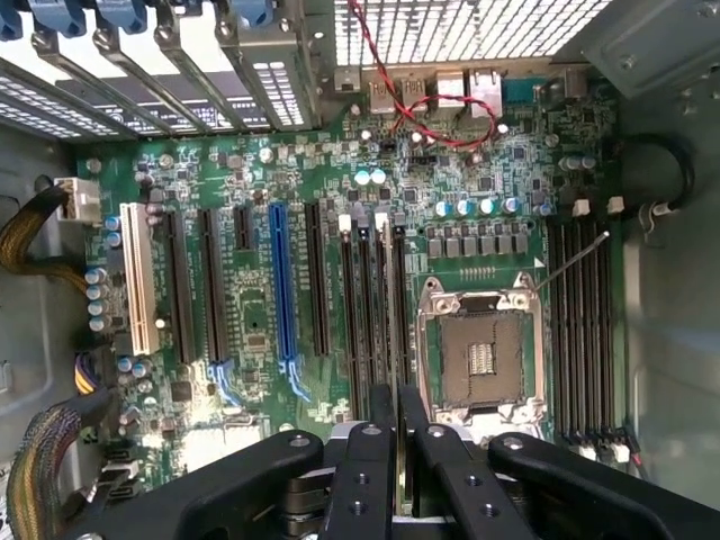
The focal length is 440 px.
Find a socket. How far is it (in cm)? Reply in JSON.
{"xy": [483, 354], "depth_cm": 27.1}
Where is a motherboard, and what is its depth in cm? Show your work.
Pixel: (253, 321)
Edge pixels: (89, 310), (621, 253)
Apparent span = √((621 - 89)² + (310 - 253)²) = 535 px
True span ≈ 32.2 cm
Depth = focal length · true span / apparent span = 440 · 32.2 / 535 = 26.5 cm
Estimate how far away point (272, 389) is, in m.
0.271
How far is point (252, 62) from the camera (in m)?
0.164
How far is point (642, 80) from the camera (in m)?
0.203
